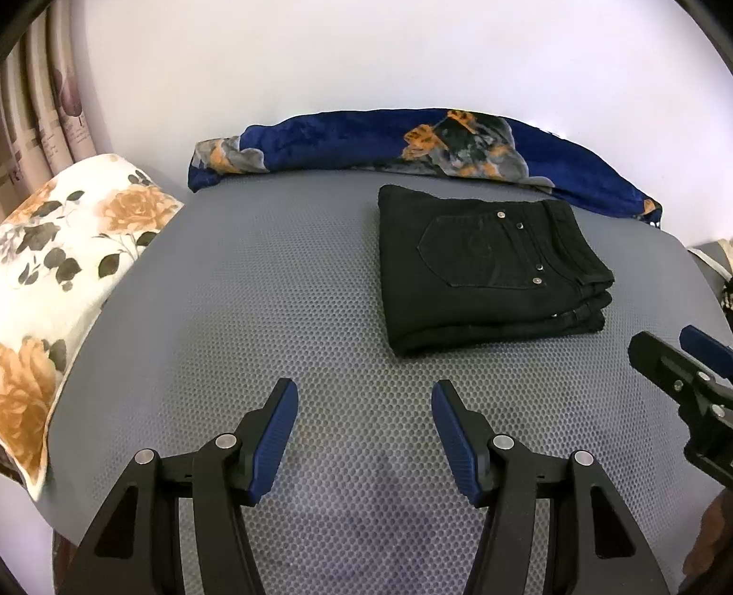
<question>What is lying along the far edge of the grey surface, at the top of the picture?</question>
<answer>Rolled blue floral fabric</answer>
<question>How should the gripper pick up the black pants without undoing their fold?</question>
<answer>Grip all the folded layers together and lift slowly while keeping them level.</answer>
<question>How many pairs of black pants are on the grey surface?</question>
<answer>There is one pair of black pants.</answer>
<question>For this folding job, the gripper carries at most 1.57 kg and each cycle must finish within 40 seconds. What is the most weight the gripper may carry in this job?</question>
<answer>1.57 kg</answer>
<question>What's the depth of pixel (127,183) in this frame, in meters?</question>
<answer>0.430 m</answer>
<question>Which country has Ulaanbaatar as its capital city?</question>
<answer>Ulaanbaatar is the capital of Mongolia.</answer>
